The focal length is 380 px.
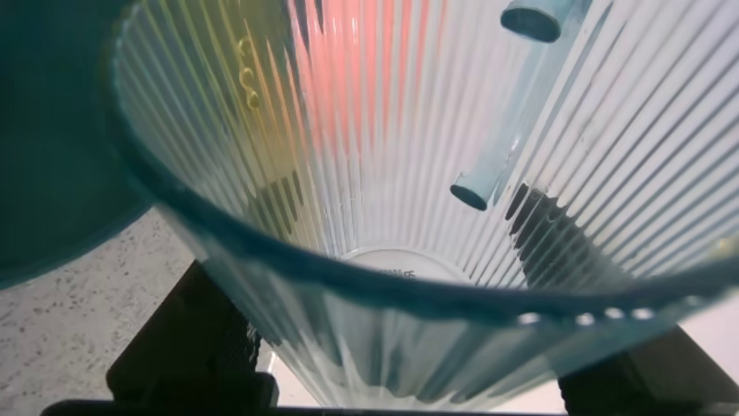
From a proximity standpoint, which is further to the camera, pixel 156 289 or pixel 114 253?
pixel 156 289

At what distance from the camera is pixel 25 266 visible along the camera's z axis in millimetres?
87

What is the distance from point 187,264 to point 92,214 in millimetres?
198

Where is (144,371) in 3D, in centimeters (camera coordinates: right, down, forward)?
(-3.8, 2.7, 6.4)

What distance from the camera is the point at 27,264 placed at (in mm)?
87

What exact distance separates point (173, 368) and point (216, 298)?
17 millimetres

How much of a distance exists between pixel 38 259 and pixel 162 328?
1.77 inches

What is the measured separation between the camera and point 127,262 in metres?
0.23

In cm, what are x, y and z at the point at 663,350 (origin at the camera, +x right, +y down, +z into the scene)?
(5.6, 2.6, 6.9)

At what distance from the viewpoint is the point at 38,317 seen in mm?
188

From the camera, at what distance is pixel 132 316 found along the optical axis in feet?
0.83

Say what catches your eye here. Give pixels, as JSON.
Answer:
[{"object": "cup", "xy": [404, 173]}]

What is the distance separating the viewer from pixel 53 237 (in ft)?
0.31

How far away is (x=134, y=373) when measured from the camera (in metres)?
0.06

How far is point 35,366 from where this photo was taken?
19.9cm

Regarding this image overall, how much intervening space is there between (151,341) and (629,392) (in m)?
0.09
